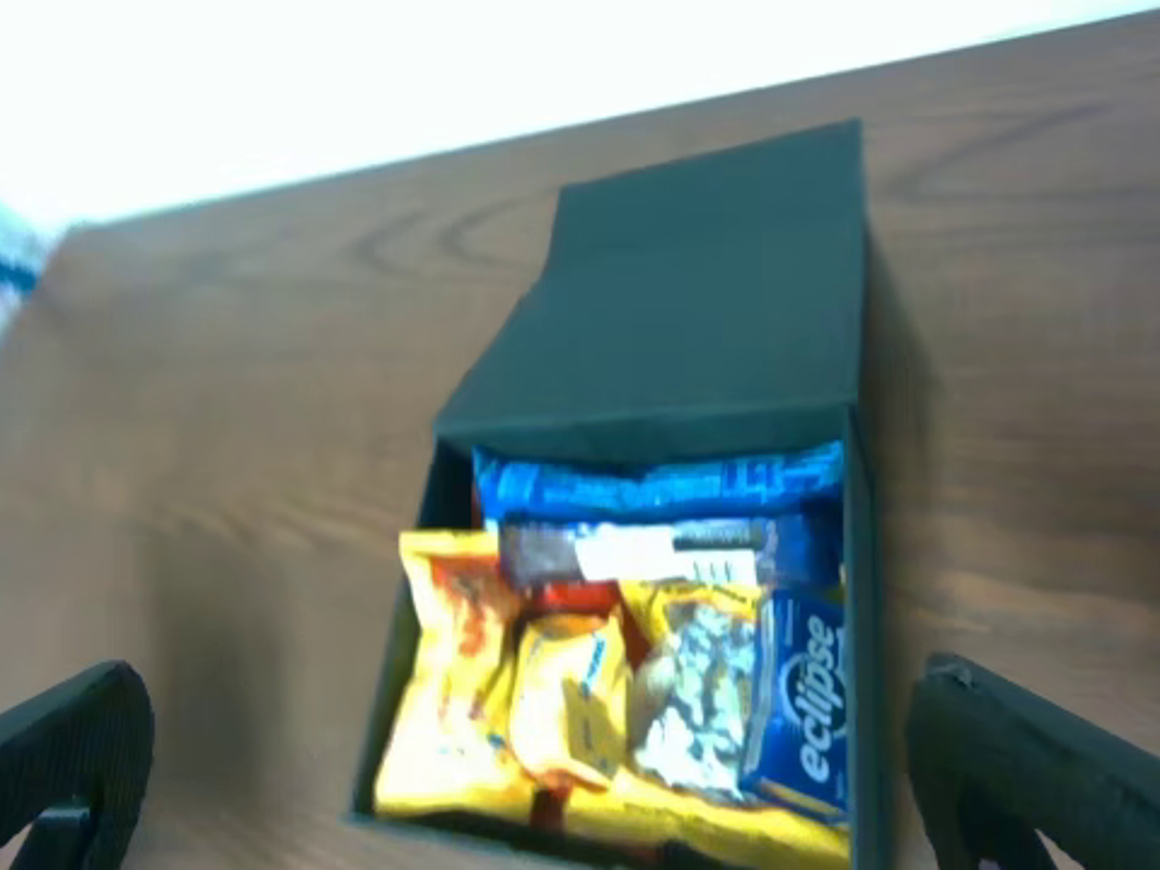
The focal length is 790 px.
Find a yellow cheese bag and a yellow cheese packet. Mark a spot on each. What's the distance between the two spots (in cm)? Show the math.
Yellow cheese bag: at (450, 769), depth ~ 31.8 cm
Yellow cheese packet: at (573, 673), depth ~ 30.5 cm
Offset across the image ~ 6.6 cm
Depth offset = 31.8 - 30.5 = 1.3 cm
Total distance = sqrt(offset across the image**2 + depth offset**2) = sqrt(6.6**2 + 1.3**2) = 6.7 cm
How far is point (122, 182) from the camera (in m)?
0.857
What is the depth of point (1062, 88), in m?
0.417
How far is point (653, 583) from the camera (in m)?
0.330
